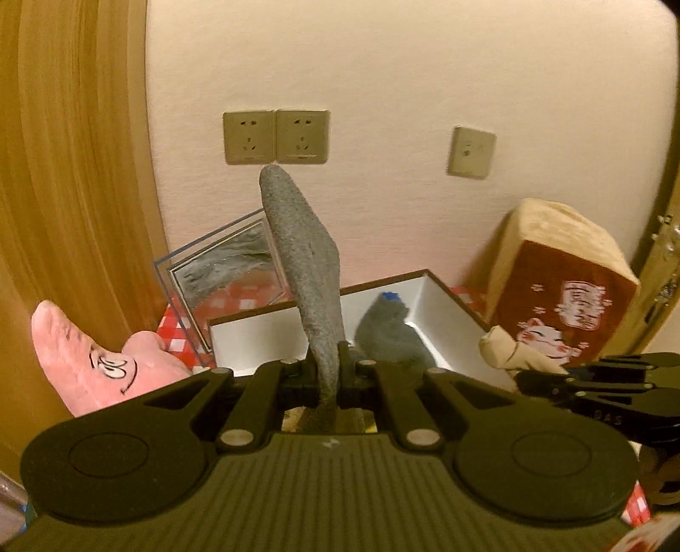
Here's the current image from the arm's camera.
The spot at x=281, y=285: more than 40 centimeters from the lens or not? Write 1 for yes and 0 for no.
1
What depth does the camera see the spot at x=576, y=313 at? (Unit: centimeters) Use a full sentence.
From the lens, the spot at x=576, y=313 is about 38.1 centimeters away.
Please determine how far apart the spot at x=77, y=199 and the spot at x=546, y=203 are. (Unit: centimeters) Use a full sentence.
The segment joining the spot at x=77, y=199 and the spot at x=546, y=203 has a length of 73.1 centimeters.
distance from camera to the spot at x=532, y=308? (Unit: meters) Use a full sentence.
Seen from the camera, the spot at x=532, y=308 lies at a depth of 0.421 meters.
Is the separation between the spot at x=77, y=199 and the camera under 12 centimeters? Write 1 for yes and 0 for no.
0
